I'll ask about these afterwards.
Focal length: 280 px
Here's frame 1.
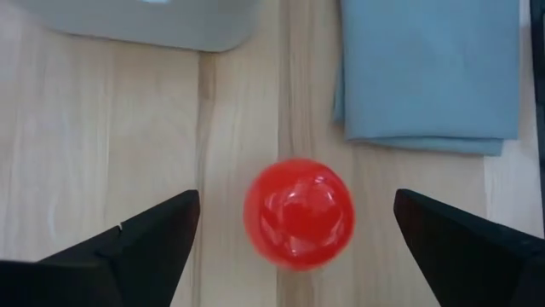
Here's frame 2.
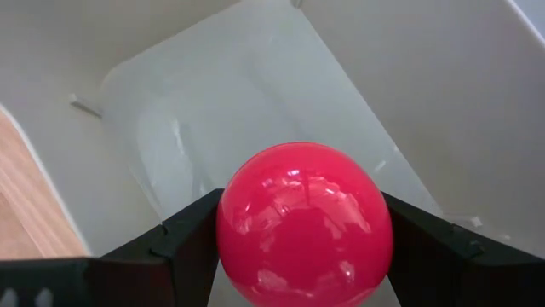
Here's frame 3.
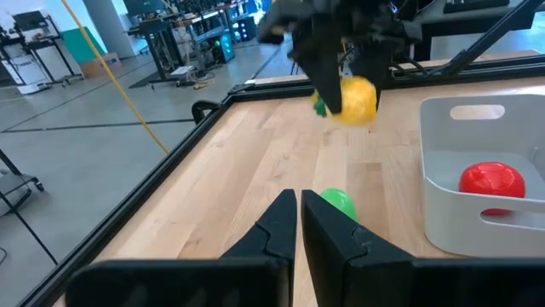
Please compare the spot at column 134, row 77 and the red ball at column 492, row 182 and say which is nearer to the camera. The red ball at column 492, row 182, I think.
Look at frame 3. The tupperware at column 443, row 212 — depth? That's 238 mm.
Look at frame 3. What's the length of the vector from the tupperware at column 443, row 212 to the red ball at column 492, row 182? ~78 mm
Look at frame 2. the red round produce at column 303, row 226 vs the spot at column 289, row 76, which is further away The spot at column 289, row 76 is the more distant one.
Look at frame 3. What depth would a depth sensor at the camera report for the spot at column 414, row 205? Depth: 316 mm.
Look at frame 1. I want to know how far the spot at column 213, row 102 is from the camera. The depth is 161 mm.
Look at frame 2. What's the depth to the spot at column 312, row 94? Around 146 mm.
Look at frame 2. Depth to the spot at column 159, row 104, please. 140 mm.
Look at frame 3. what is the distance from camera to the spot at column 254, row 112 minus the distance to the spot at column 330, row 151 The gap is 195 mm.
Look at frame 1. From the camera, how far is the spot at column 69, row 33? It's about 152 mm away.
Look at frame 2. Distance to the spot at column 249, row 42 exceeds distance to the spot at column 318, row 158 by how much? 68 mm farther.
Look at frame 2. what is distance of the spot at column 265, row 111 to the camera It's about 143 mm away.
